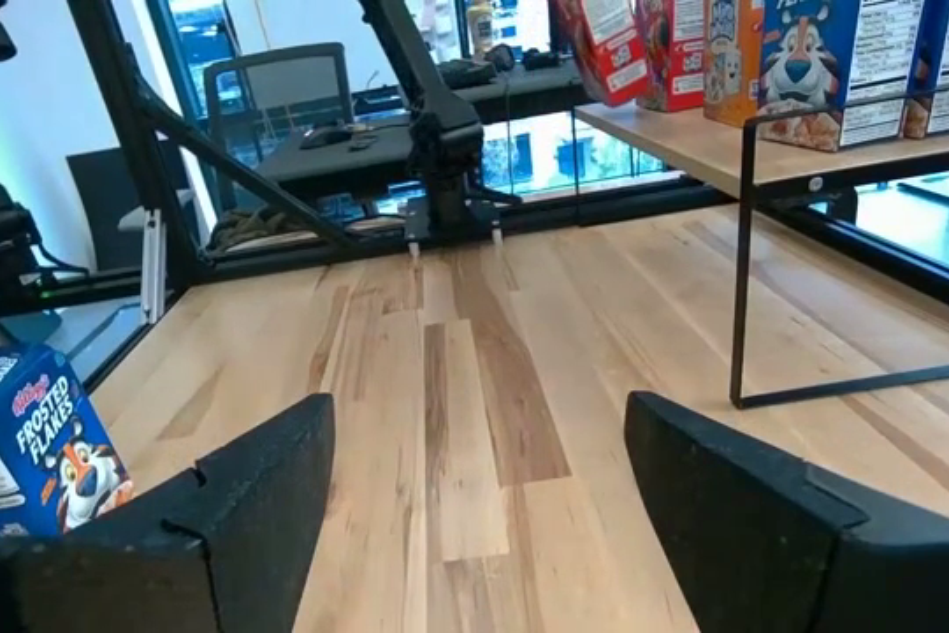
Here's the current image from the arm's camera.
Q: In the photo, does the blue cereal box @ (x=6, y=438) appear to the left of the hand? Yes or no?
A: yes
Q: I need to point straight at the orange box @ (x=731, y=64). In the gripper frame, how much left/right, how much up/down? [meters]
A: To line the gripper up with the orange box @ (x=731, y=64) in its own frame, it should move 0.213 m right and 0.084 m up.
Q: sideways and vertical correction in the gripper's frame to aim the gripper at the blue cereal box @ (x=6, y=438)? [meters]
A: The sideways and vertical offset from the gripper's axis to the blue cereal box @ (x=6, y=438) is 0.222 m left and 0.098 m down.
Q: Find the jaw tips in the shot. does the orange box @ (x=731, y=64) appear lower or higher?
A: In the shot, the orange box @ (x=731, y=64) appears higher than the jaw tips.
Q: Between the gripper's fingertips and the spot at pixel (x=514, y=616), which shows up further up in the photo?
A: In the photo, the gripper's fingertips appear further up.
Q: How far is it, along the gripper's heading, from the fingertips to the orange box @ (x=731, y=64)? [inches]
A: That'd be 14.5 in.
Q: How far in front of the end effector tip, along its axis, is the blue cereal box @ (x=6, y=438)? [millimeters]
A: About 143 mm, forward only.
